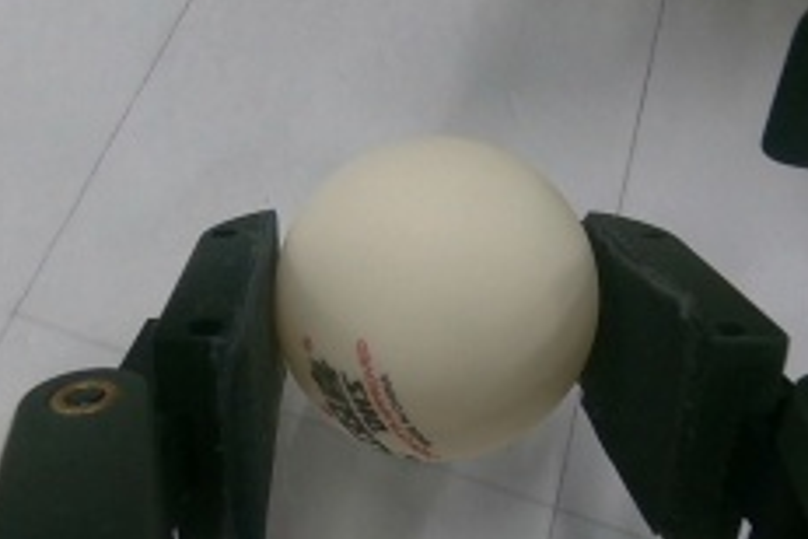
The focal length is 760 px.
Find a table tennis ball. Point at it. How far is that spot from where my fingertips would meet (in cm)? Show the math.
Where the fingertips would meet: pixel (414, 310), depth ≈ 10.8 cm
Table tennis ball: pixel (435, 264), depth ≈ 7.3 cm
Forward = object depth − fingertip depth = 7.3 − 10.8 = -3.5 cm
Right of the fingertips ≈ 0.1 cm
Down from the fingertips ≈ -0.3 cm
Total distance = √(forward² + right² + down²) = √((-3.5)² + 0.1² + (-0.3)²) = 3.5 cm
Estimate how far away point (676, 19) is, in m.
0.171
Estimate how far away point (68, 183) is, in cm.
13.0
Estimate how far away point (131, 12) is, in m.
0.146
